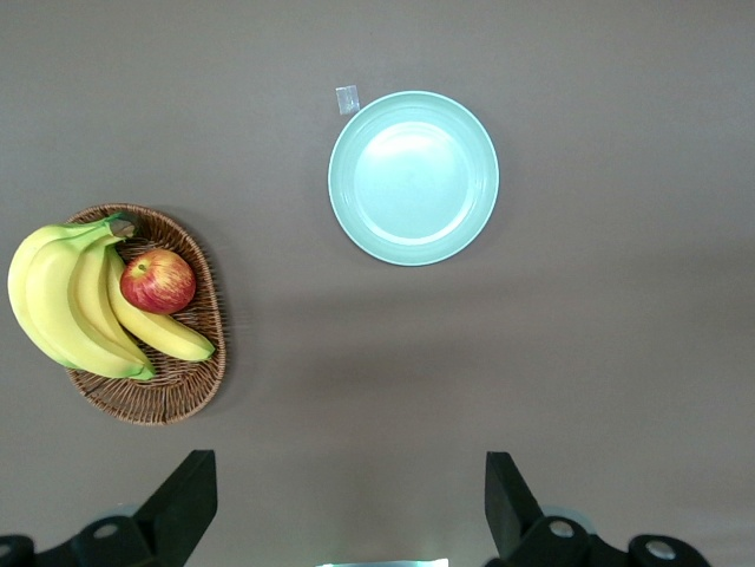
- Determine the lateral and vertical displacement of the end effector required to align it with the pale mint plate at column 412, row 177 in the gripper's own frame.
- Right 0.047 metres, up 0.160 metres.
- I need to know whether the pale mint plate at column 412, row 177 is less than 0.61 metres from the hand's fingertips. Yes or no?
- Yes.
